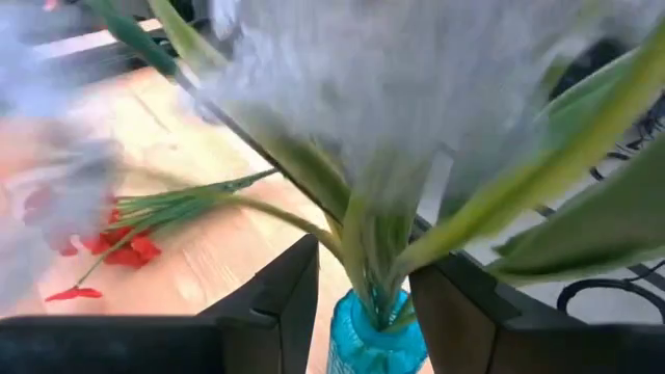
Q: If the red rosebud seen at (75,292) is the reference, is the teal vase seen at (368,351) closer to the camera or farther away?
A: closer
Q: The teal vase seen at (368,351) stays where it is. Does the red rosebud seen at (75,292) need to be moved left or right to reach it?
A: right
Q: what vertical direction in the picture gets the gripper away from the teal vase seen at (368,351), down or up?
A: up
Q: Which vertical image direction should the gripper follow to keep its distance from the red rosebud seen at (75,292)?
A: up
